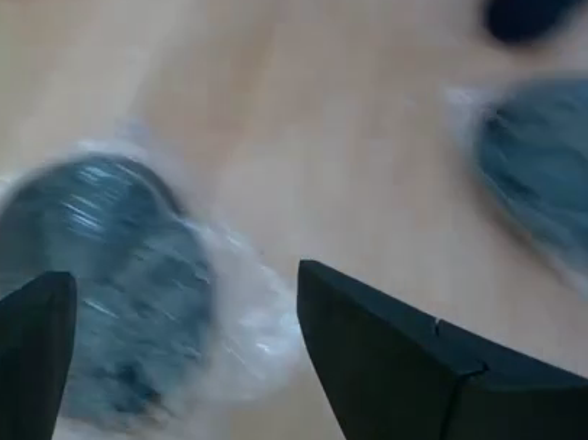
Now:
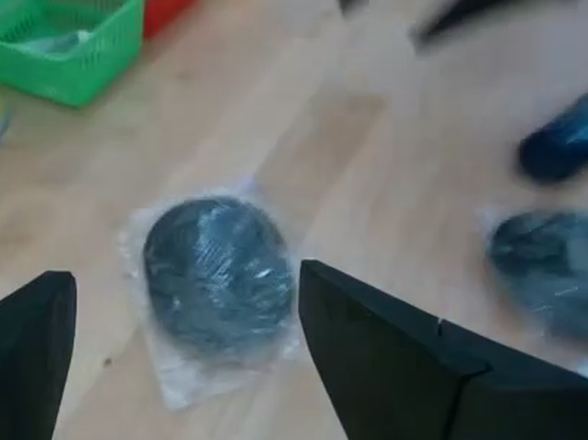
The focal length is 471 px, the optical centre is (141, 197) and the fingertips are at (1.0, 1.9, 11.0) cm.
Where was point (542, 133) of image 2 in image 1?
out of view
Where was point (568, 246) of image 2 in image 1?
[578, 131]
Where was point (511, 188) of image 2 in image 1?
[481, 58]
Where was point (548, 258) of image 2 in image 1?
[552, 151]
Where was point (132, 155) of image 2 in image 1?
out of view
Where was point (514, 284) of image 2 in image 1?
[514, 195]
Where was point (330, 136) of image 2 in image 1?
[224, 34]
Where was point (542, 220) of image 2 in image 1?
[533, 97]
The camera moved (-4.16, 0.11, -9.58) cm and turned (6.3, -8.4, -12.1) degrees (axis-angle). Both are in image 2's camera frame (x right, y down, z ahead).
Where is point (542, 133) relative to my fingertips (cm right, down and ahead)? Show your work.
Same point in image 1: out of view, so can't triangulate
Estimated depth ≈ 26.1 cm
Right of the camera ≈ 22.6 cm
Down from the camera ≈ -3.6 cm
From the fingertips = (right, down, depth) − fingertips = (22.6, -3.6, 26.1) − (1.0, 1.9, 11.0) = (21.6, -5.5, 15.1) cm
If I closed now, would that point be between the fingertips? no
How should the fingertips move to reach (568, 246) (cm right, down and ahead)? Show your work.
Same point in image 1: (578, 131)
Lens distortion: small
With the camera's turn undone = (578, 131) rotated by (-6.3, 8.4, 12.1) degrees = (728, 293)
Parallax in x = 728 − 568 = 160 px
Pixels from centre = 728 − 141 = 587 px
Depth = (focal length × move right − pixels from centre × move ahead) / parallax = (471 × (-4.16) − 587 × (-9.58)) / 160 = (-1959.36 − (-5623.46)) / 160 = 3664.1 / 160 = 22.9 cm
Right of the camera ≈ 21.1 cm
Down from the camera ≈ 2.4 cm
From the fingertips = (right, down, depth) − fingertips = (21.1, 2.4, 22.9) − (1.0, 1.9, 11.0) = (20.1, 0.5, 11.9) cm
If I closed now, would that point be between the fingertips? no
